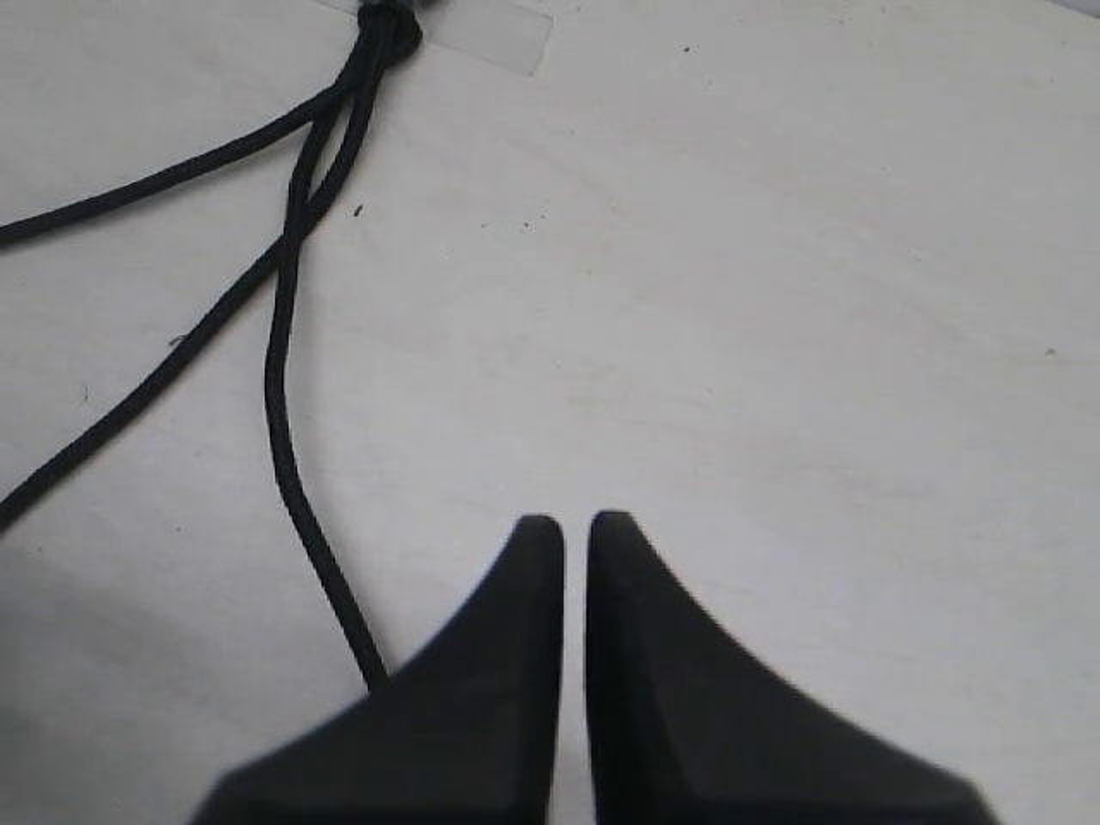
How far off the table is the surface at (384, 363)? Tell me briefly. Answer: Its height is 0 mm.
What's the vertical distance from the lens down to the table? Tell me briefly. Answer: It's 281 mm up.
